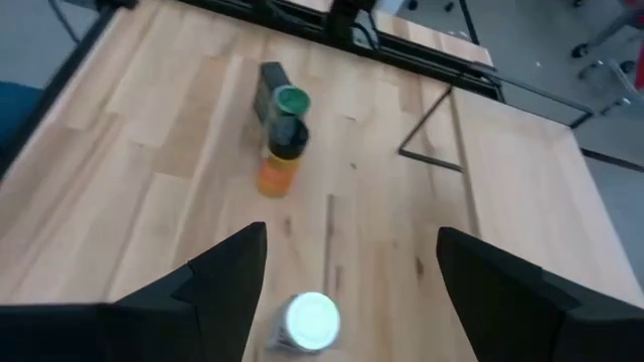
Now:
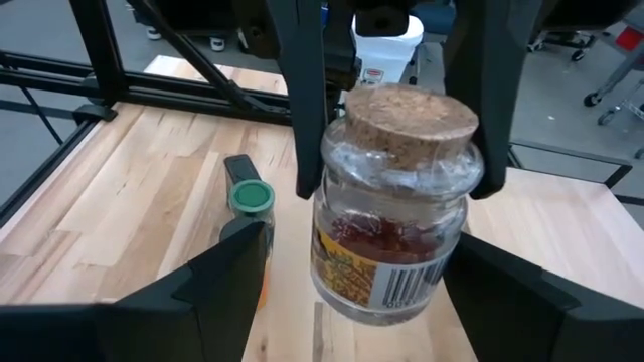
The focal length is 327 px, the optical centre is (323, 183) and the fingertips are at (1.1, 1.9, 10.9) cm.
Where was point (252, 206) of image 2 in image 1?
[294, 109]
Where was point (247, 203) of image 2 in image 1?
[289, 106]
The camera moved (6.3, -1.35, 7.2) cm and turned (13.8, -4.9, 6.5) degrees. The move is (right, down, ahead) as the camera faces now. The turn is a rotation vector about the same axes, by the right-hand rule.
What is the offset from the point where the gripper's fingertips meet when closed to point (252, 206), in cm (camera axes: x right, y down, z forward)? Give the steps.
In image 1: (294, 109)
Lens distortion: small
With the camera's turn undone = (294, 109) rotated by (-13.8, 4.9, -6.5) degrees = (319, 191)
Parallax in x = 319 − 252 = 67 px
Pixels from centre = 319 − 323 = -4 px
Depth = (focal length × move right − pixels from centre × move ahead) ÷ parallax = (327 × 6.3 − (-4) × 7.2) ÷ 67 = (2060.1 − (-28.8)) ÷ 67 = 2088.9 ÷ 67 = 31.2 cm
Right of the camera = (x − centre x) × depth ÷ focal length = (252 − 323) × 31.2 ÷ 327 = -6.8 cm
Down from the camera = (y − centre y) × depth ÷ focal length = (206 − 183) × 31.2 ÷ 327 = 2.2 cm
From the fingertips = (right, down, depth) − fingertips = (-6.8, 2.2, 31.2) − (1.1, 1.9, 10.9) = (-7.9, 0.3, 20.3) cm
Would closing now pinch that exact spot? no
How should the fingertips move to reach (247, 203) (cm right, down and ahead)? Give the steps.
In image 1: (289, 106)
Lens distortion: small
With the camera's turn undone = (289, 106) rotated by (-13.8, 4.9, -6.5) degrees = (314, 189)
Parallax in x = 314 − 247 = 67 px
Pixels from centre = 314 − 323 = -9 px
Depth = (focal length × move right − pixels from centre × move ahead) ÷ parallax = (327 × 6.3 − (-9) × 7.2) ÷ 67 = (2060.1 − (-64.8)) ÷ 67 = 2124.9 ÷ 67 = 31.7 cm
Right of the camera = (x − centre x) × depth ÷ focal length = (247 − 323) × 31.7 ÷ 327 = -7.4 cm
Down from the camera = (y − centre y) × depth ÷ focal length = (203 − 183) × 31.7 ÷ 327 = 1.9 cm
From the fingertips = (right, down, depth) − fingertips = (-7.4, 1.9, 31.7) − (1.1, 1.9, 10.9) = (-8.5, 0.0, 20.8) cm
Would closing now pinch that exact spot? no
